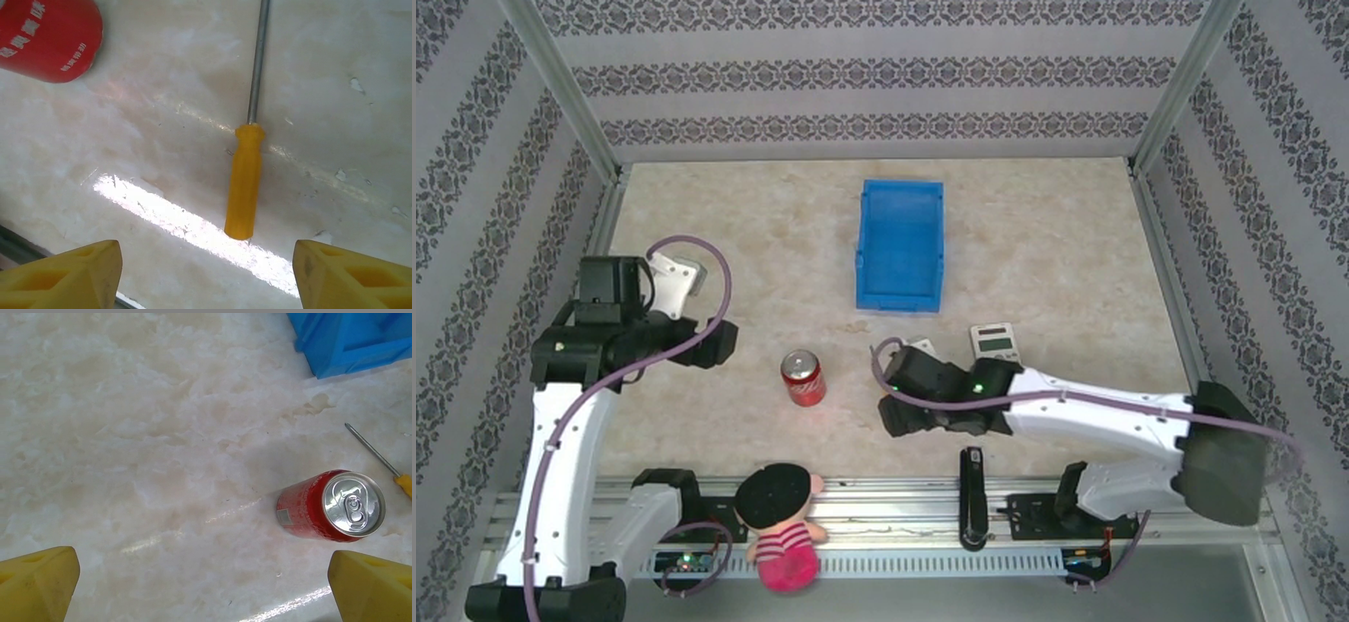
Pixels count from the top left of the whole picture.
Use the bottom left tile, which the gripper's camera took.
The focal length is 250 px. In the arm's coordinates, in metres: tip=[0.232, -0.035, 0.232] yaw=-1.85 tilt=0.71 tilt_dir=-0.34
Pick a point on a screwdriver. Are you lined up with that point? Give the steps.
Screwdriver: pixel (372, 452)
Spot straight below the gripper: (194, 544)
Gap right in the image ≈ 0.240 m
Gap up in the image ≈ 0.119 m
Image right, in the arm's axes = (cos(yaw), sin(yaw)) = (cos(-1.85), sin(-1.85)) = (-0.276, -0.961)
Image up, in the arm's axes = (-sin(yaw), cos(yaw)) = (0.961, -0.276)
Move = gap right × image right + gap up × image up = 0.240 × (-0.276, -0.961) + 0.119 × (0.961, -0.276) = (0.048, -0.263) m
Goal = tip + move = (0.232, -0.035) + (0.048, -0.263) = (0.280, -0.298) m
Distance to move = √(0.048² + (-0.263)²) = 0.267 m
Lined up (within 0.02 m)? 0.267 ≥ 0.02, so no
